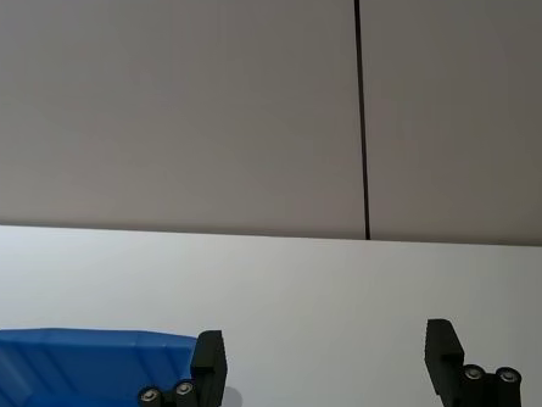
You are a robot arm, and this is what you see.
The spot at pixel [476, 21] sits 36 centimeters from the camera.
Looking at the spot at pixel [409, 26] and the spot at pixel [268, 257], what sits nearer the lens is the spot at pixel [409, 26].
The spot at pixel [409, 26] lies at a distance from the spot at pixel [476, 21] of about 5 centimeters.
